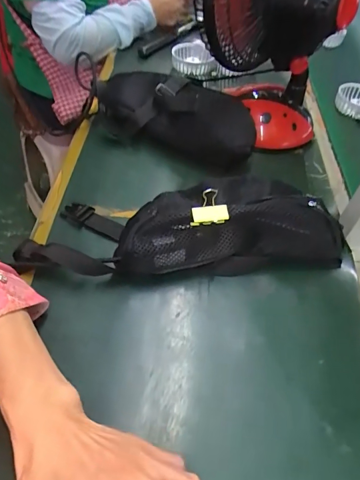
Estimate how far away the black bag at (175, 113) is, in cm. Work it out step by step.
Edge pixels: (96, 88), (256, 137)
True size: about 27.1 cm
Size in pixels = sqrt((256 - 96)^2 + (137 - 88)^2) = 167 px
Focal length: about 370 px
Distance = focal length * true size / size in pixels = 370 * 27.1 / 167 = 60.0 cm
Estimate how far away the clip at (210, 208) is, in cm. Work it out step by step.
Edge pixels: (191, 210), (228, 211)
True size: about 4.2 cm
Size in pixels = sqrt((228 - 191)^2 + (211 - 210)^2) = 37 px
Distance = focal length * true size / size in pixels = 370 * 4.2 / 37 = 42.0 cm
